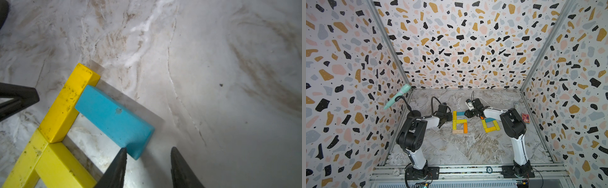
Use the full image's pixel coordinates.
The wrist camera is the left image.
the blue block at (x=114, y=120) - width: 0.03 m.
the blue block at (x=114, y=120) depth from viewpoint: 0.10 m.
